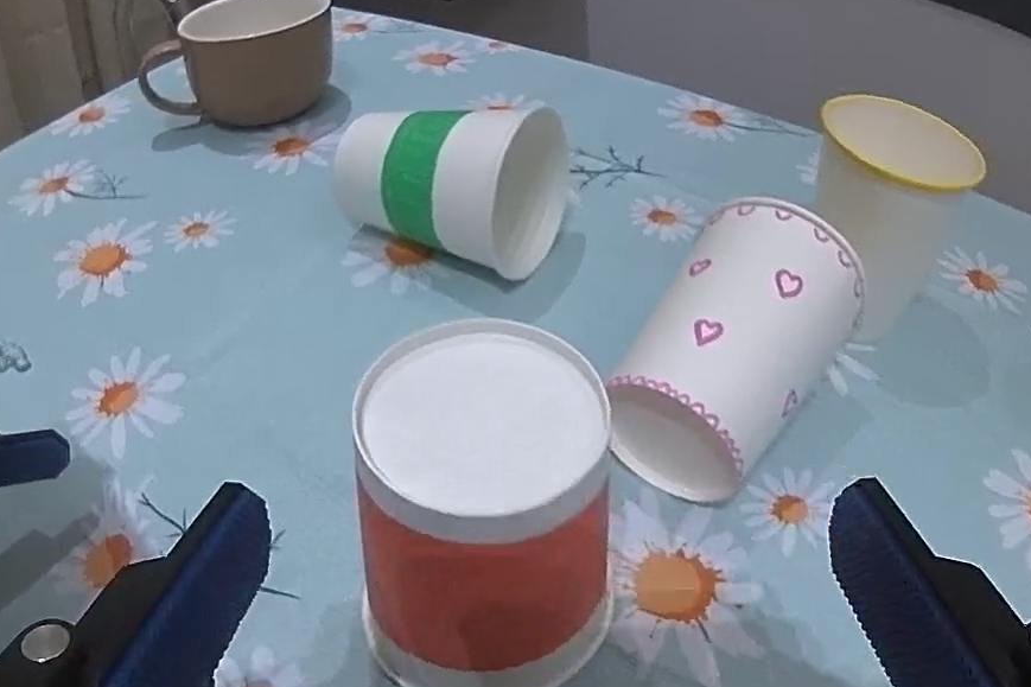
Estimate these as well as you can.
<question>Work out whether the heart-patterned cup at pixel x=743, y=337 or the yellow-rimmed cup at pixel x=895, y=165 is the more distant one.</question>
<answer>yellow-rimmed cup</answer>
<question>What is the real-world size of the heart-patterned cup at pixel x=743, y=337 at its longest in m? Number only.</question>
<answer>0.110</answer>
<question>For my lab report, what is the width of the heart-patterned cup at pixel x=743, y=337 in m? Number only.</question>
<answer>0.058</answer>
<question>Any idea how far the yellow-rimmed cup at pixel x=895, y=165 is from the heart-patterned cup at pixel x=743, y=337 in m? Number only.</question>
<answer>0.108</answer>
